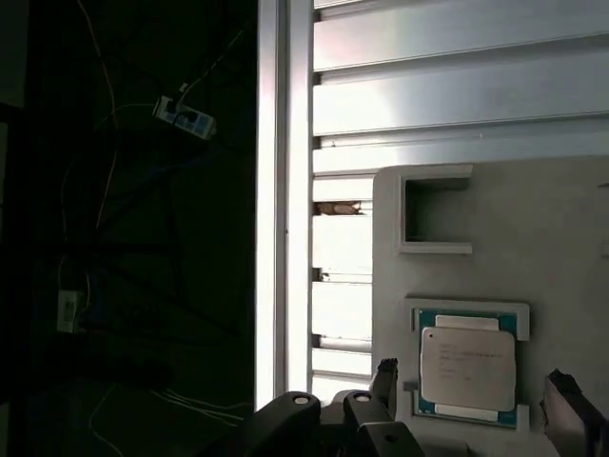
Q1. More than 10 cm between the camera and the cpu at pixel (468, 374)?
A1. Yes.

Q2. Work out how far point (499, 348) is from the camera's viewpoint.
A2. 17.1 cm.

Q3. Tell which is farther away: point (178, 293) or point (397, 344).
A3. Point (178, 293).

